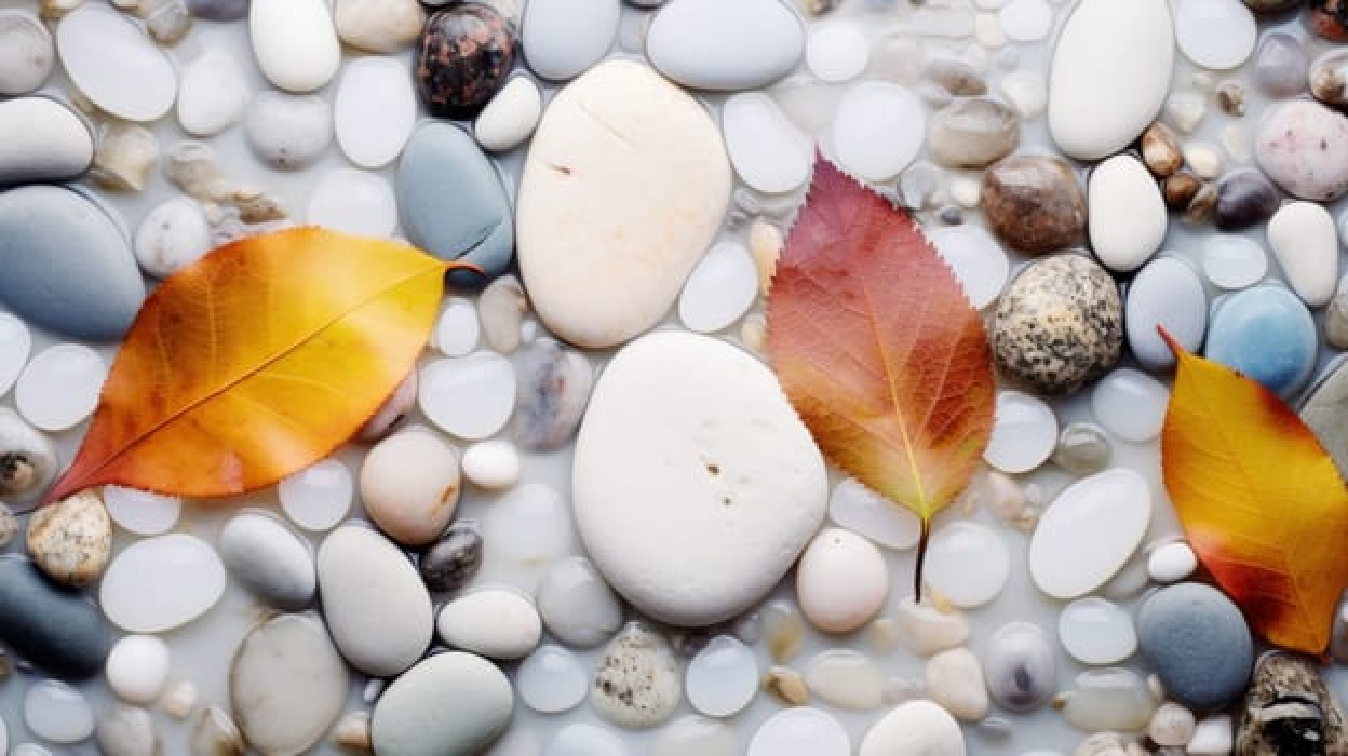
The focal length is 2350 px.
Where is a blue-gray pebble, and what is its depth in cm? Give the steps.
Pixel: (454, 201)
Opposite edges: (420, 126), (491, 277)
Apparent size = √((491 - 420)² + (277 - 126)²) = 167 px
Actual size ≈ 3.0 cm
Distance from the camera = focal length · actual size / apparent size = 2350 · 3.0 / 167 = 42.2 cm
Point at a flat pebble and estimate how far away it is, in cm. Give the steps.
Pixel: (1089, 532)
Opposite edges: (1040, 588), (1139, 476)
Apparent size = √((1139 - 1040)² + (588 - 476)²) = 149 px
Actual size ≈ 2.7 cm
Distance from the camera = focal length · actual size / apparent size = 2350 · 2.7 / 149 = 42.6 cm
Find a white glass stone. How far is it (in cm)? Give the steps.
Pixel: (160, 584)
Opposite edges: (100, 603), (223, 564)
Apparent size = √((223 - 100)² + (603 - 564)²) = 129 px
Actual size ≈ 2.3 cm
Distance from the camera = focal length · actual size / apparent size = 2350 · 2.3 / 129 = 41.9 cm
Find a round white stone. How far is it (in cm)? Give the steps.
Pixel: (692, 478)
Opposite edges: (670, 331), (718, 621)
Apparent size = √((718 - 670)² + (621 - 331)²) = 294 px
Actual size ≈ 5.3 cm
Distance from the camera = focal length · actual size / apparent size = 2350 · 5.3 / 294 = 42.4 cm
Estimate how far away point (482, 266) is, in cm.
42.8
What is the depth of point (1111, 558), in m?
0.427
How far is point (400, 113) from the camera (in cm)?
43.3
